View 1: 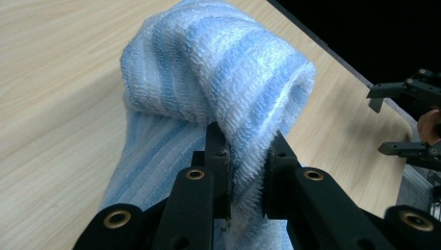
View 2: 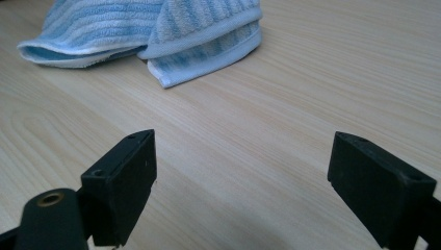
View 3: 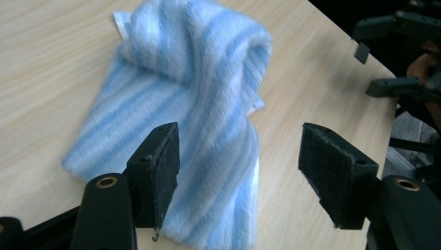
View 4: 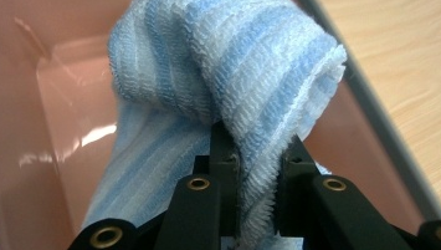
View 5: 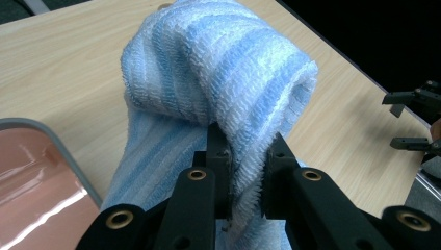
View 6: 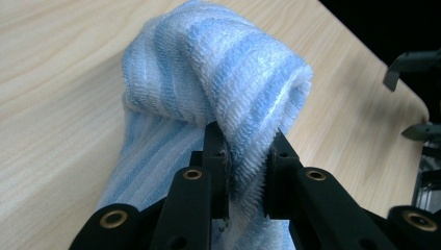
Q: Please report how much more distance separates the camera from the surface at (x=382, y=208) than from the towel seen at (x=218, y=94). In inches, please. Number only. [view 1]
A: 8.5
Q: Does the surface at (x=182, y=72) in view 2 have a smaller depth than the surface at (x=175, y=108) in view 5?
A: nope
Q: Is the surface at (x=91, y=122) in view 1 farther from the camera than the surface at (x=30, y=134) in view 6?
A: yep
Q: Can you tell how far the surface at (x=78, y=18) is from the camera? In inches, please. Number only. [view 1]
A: 10.9
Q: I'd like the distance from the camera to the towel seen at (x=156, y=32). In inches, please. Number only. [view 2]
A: 7.5
